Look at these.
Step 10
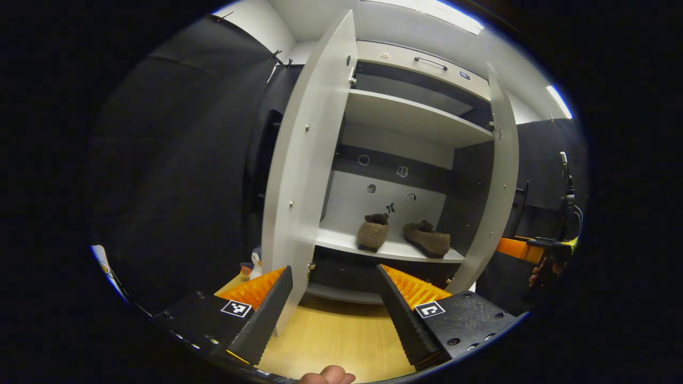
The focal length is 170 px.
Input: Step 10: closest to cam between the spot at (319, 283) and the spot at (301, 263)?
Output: The spot at (301, 263)
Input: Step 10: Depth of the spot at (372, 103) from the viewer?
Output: 17.4 inches
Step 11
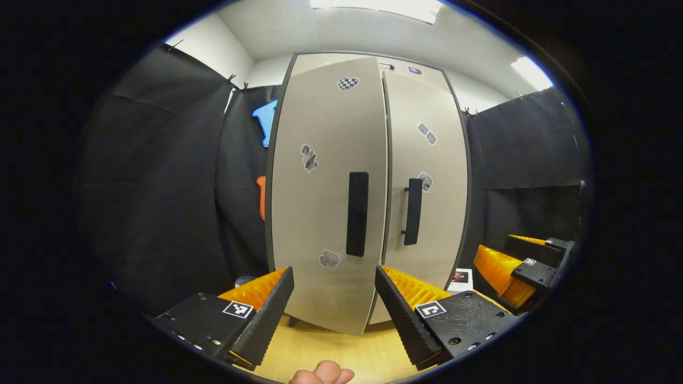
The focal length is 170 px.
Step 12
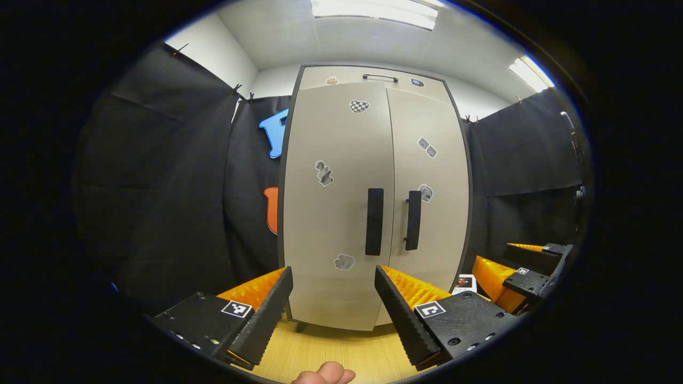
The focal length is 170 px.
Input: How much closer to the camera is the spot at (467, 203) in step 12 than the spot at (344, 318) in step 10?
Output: 3.1 inches
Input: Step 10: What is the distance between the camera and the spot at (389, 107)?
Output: 17.3 inches
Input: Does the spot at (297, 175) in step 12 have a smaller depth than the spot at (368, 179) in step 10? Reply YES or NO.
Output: YES
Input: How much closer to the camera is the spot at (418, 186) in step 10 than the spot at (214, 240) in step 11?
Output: 5.0 inches
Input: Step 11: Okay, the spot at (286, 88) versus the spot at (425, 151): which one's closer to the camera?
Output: The spot at (425, 151)
